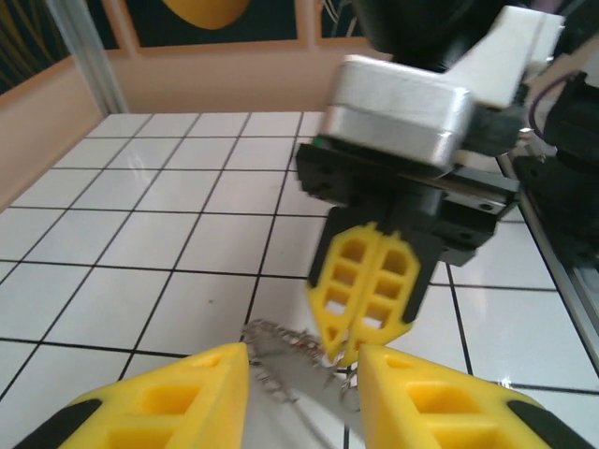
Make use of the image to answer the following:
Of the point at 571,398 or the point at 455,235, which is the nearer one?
the point at 455,235

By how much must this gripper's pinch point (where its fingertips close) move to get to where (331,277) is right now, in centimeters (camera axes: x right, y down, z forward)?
(1.4, -1.2, 7.2)

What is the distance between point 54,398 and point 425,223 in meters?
0.345

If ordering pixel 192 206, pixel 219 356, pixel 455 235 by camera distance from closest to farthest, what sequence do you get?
1. pixel 219 356
2. pixel 455 235
3. pixel 192 206

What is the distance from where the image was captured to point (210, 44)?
68.9 centimetres

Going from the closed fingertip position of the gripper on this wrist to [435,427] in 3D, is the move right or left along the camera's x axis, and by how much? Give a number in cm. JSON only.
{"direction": "right", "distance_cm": 2.1}

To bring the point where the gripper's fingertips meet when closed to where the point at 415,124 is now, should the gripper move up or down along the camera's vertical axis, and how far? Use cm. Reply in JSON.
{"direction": "up", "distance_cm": 6.3}

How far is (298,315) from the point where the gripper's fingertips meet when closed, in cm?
27.3

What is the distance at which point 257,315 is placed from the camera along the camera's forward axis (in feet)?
1.195

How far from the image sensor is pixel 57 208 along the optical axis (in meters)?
0.525

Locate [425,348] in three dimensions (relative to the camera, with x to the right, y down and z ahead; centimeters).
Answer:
(11.3, 10.8, 32.6)

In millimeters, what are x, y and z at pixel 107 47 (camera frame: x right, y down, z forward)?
(-374, -352, 719)

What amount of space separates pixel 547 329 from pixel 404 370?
12.99 inches

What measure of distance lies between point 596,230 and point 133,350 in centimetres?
48.8

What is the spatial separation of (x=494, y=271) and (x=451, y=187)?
0.263 metres

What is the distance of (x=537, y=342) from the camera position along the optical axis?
12.62 inches

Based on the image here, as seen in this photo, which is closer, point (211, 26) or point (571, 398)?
point (571, 398)

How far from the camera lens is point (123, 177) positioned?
57.0 cm

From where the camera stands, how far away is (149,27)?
2.244ft

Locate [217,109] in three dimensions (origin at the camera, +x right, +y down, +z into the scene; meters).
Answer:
(-0.166, -0.243, 0.768)

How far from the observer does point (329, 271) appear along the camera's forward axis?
0.539ft

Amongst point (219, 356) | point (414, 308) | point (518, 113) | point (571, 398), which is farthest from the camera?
point (571, 398)

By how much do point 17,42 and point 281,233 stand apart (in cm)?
54.2

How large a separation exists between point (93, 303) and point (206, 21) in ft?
1.741

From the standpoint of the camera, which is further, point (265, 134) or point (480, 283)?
point (265, 134)

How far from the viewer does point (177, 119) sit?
2.322ft

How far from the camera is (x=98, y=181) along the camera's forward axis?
566mm
